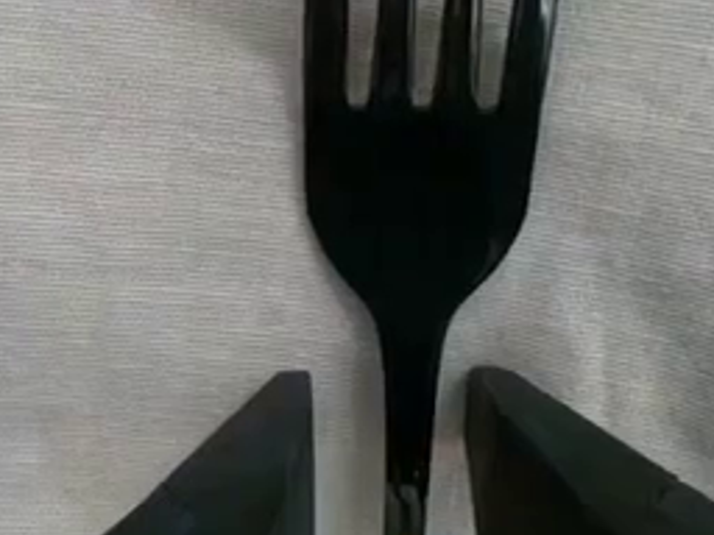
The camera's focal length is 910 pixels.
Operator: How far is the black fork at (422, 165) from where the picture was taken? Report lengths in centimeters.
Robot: 10.4
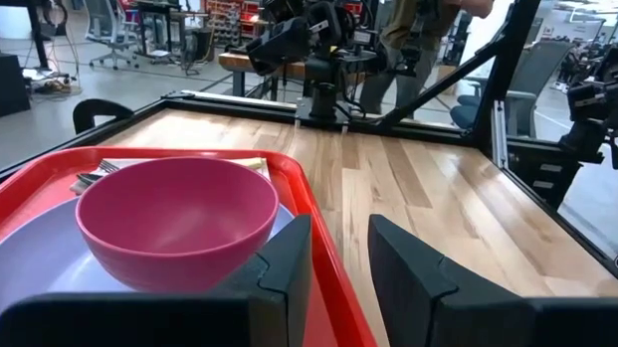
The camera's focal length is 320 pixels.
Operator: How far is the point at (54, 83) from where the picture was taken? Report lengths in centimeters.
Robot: 332.7
